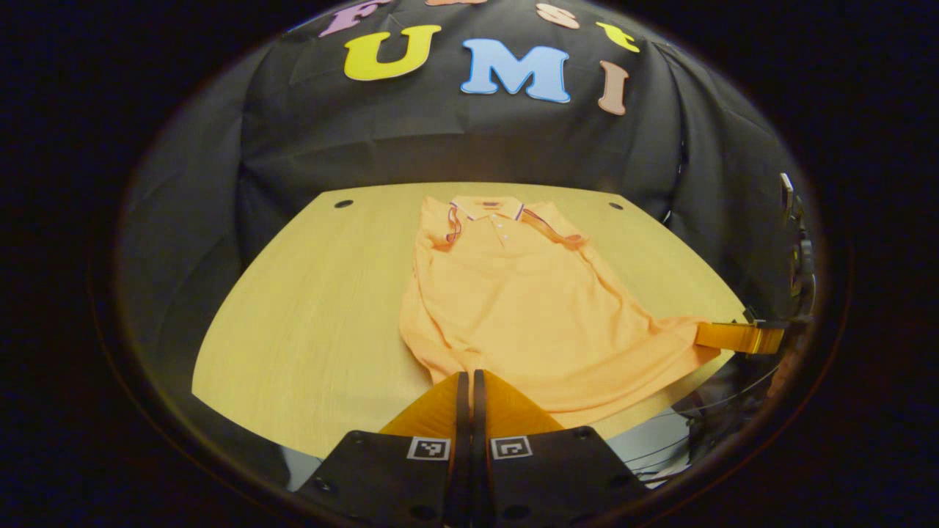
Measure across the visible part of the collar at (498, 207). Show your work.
Physical span ≈ 16.5 cm
Edges: (457, 207), (523, 208)
Apparent span = √((523 - 457)² + (208 - 207)²) = 66 px
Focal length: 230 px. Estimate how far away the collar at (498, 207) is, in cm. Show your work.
Distance = focal length × physical span / apparent span = 230 × 16.5 / 66 = 57.5 cm
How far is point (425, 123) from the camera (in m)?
0.612
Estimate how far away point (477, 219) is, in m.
0.515
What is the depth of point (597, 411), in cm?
18.3
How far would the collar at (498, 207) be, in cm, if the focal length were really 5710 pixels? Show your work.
Distance = focal length × physical span / apparent span = 5710 × 16.5 / 66 = 1427.5 cm
